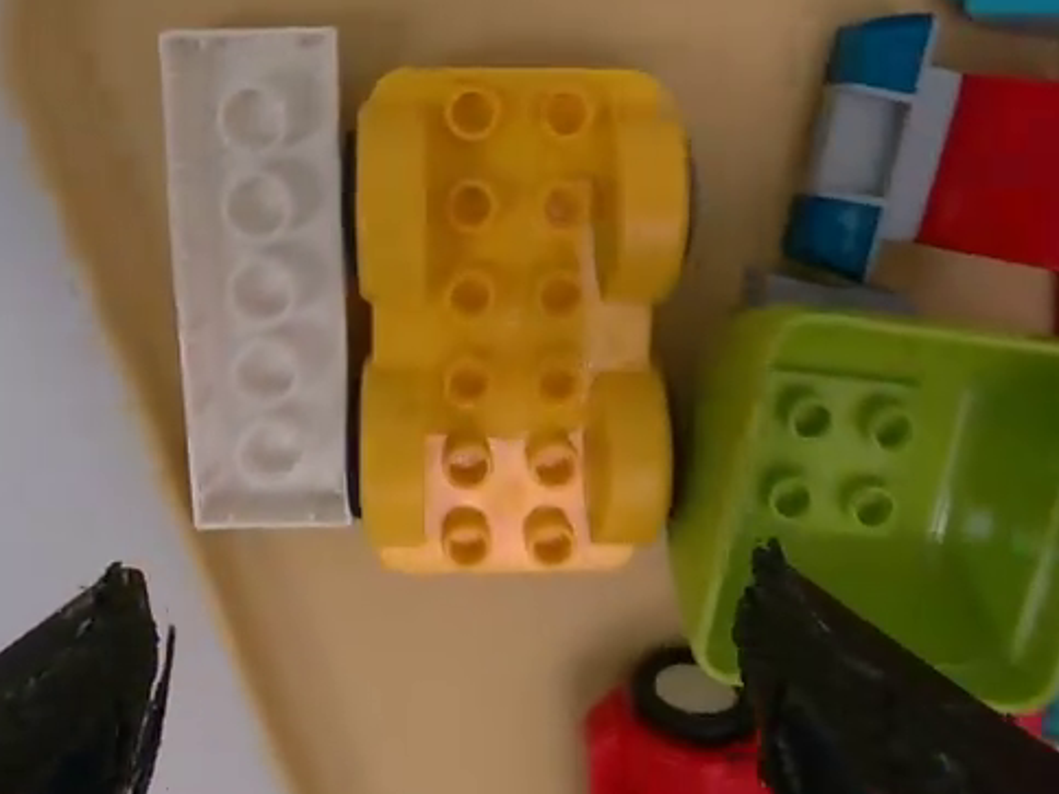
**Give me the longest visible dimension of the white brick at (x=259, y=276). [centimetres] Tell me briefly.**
The longest measurement of the white brick at (x=259, y=276) is around 10 centimeters.

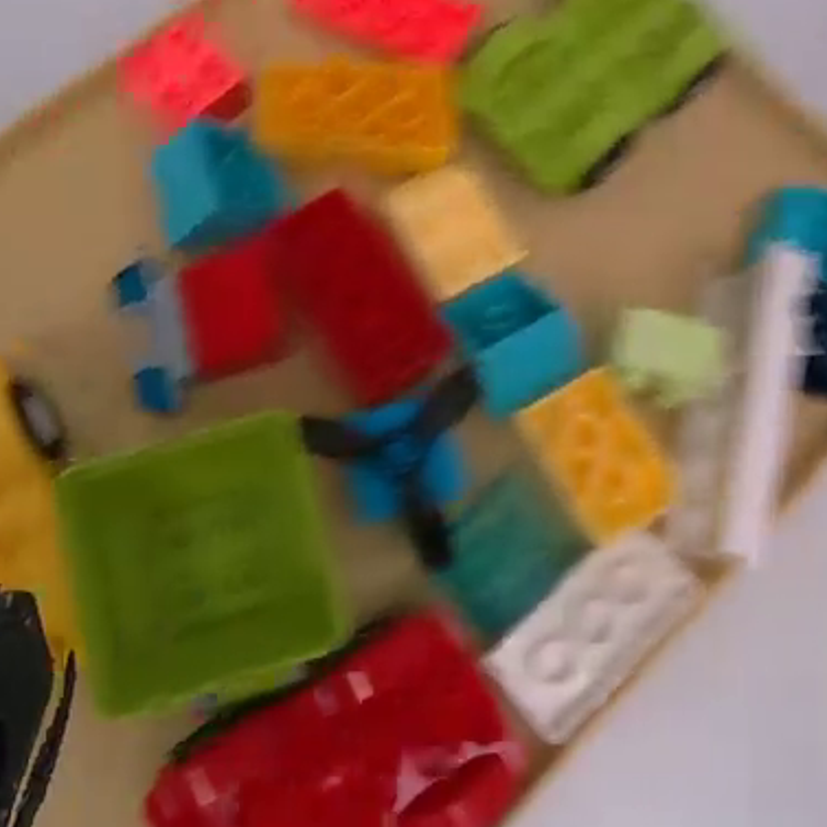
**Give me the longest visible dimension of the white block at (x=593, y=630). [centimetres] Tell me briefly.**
The longest measurement of the white block at (x=593, y=630) is around 7 centimeters.

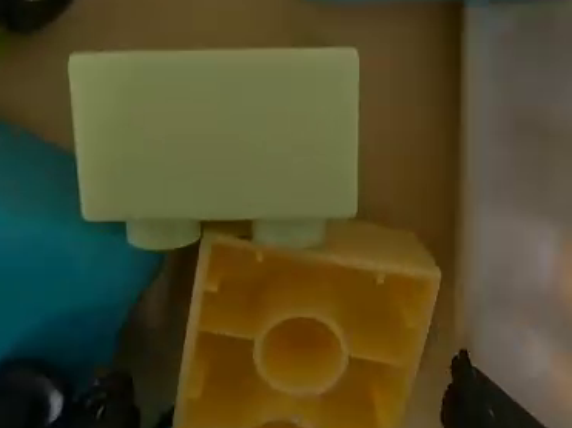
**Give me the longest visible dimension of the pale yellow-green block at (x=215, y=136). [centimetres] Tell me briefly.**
The longest measurement of the pale yellow-green block at (x=215, y=136) is around 3 centimeters.

